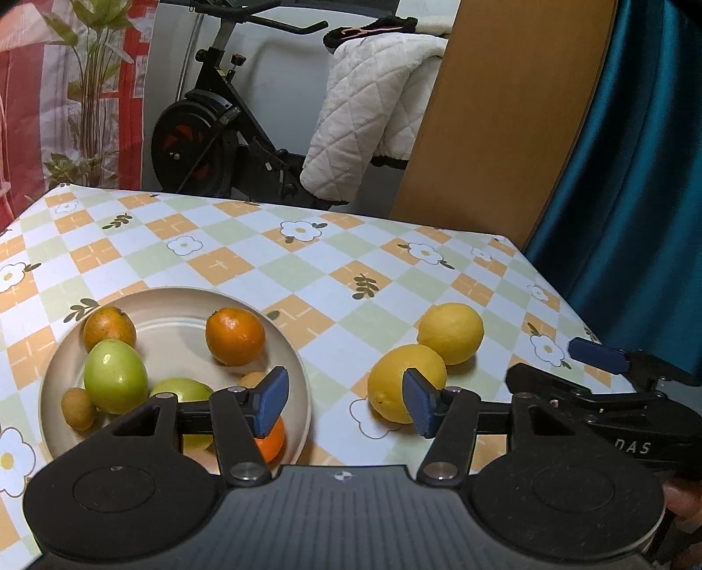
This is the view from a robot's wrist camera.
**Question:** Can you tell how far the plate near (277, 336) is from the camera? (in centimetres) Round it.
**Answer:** about 25 centimetres

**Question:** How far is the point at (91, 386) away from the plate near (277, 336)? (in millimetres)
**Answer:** about 144 millimetres

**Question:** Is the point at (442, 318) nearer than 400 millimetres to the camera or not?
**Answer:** yes

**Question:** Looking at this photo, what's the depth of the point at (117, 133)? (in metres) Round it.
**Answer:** about 0.74 metres

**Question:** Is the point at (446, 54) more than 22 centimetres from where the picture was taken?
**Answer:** yes

